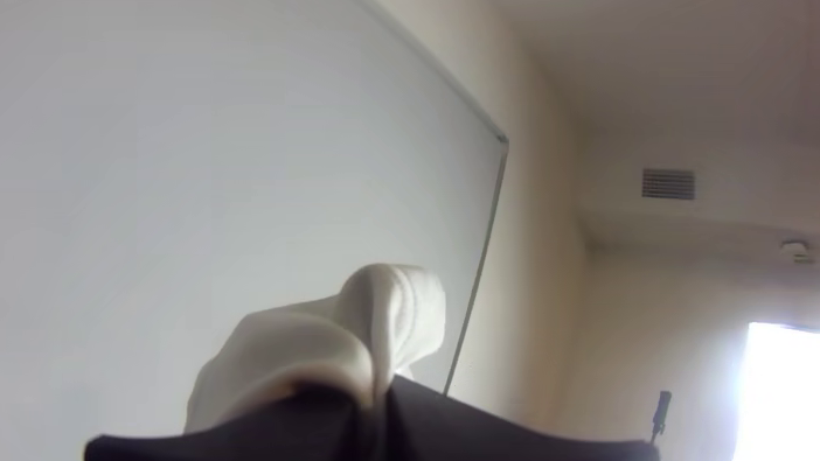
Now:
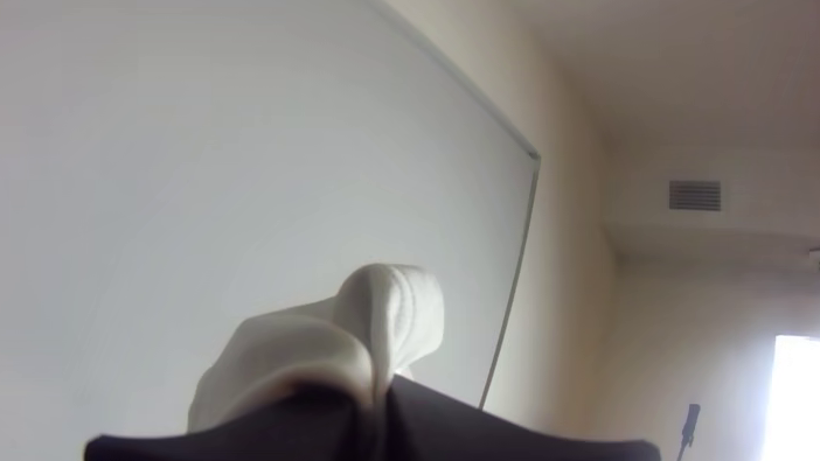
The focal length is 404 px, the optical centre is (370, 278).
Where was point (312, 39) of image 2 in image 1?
[274, 17]
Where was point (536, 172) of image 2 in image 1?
[504, 156]
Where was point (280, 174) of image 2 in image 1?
[237, 152]
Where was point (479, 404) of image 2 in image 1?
[445, 390]
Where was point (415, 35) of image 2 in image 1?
[381, 16]
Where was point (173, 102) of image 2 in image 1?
[131, 79]
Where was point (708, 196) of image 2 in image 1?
[681, 185]
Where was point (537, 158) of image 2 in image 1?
[506, 141]
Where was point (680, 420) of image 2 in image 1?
[651, 409]
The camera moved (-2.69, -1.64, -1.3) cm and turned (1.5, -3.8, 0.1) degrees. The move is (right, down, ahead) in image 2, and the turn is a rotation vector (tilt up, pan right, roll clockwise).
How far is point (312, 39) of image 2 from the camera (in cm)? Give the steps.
Match in image 1: (274, 17)
Lens distortion: too large to triangulate
Depth by eye ≈ 61.6 cm
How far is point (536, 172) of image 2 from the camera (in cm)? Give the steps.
Match in image 1: (504, 156)
Lens distortion: too large to triangulate
Depth by eye ≈ 113.7 cm
